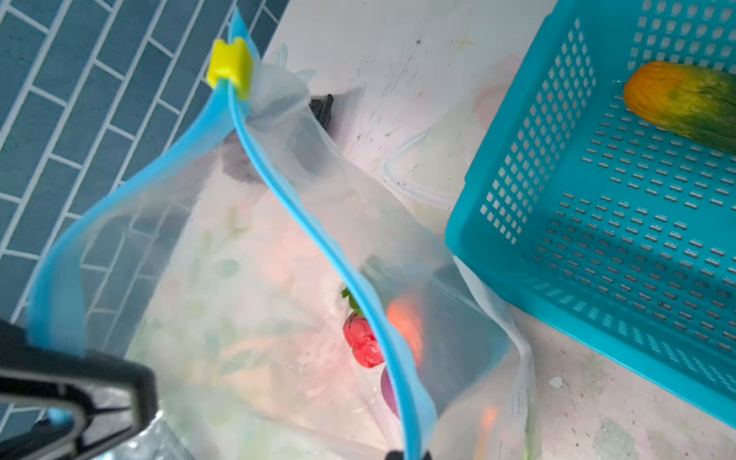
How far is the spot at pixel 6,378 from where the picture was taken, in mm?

Roughly 88 millimetres.

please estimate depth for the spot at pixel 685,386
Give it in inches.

It's about 7.4 inches away.

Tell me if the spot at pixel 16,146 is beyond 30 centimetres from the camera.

yes

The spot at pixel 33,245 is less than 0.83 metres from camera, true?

yes

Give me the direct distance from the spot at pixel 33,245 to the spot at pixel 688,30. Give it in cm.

Best guess: 75.8 centimetres.

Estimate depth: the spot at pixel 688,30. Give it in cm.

Around 28.1 centimetres.

